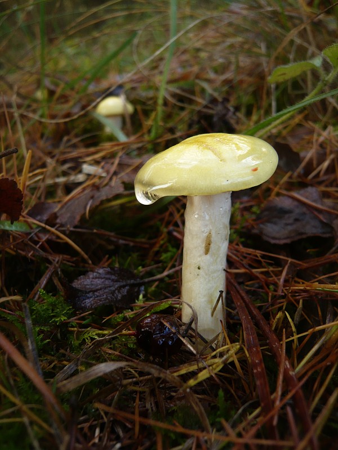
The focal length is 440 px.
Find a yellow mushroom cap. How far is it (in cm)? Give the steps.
Location: (207, 166)
Edges: (134, 182), (276, 154)
Apparent size = √((276 − 134)² + (182 − 154)²) = 145 px
Physical size ≈ 3.9 cm
Depth = focal length × physical size / apparent size = 440 × 3.9 / 145 = 11.8 cm
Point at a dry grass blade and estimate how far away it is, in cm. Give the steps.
Location: (254, 358)
Edges: (231, 275), (276, 437)
Apparent size = √((276 − 231)² + (437 − 275)²) = 168 px
Physical size ≈ 4.6 cm
Depth = focal length × physical size / apparent size = 440 × 4.6 / 168 = 12.0 cm
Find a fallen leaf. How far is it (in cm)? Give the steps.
Location: (74, 205)
Edges: (35, 219), (122, 187)
Apparent size = √((122 − 35)² + (219 − 187)²) = 93 px
Physical size ≈ 3.6 cm
Depth = focal length × physical size / apparent size = 440 × 3.6 / 93 = 17.0 cm
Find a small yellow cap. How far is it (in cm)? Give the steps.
Location: (114, 106)
Edges: (96, 107), (133, 106)
Apparent size = √((133 − 96)² + (107 − 106)²) = 37 px
Physical size ≈ 2.2 cm
Depth = focal length × physical size / apparent size = 440 × 2.2 / 37 = 26.2 cm
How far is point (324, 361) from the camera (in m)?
0.12
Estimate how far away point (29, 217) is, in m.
0.17
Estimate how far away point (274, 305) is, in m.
0.15
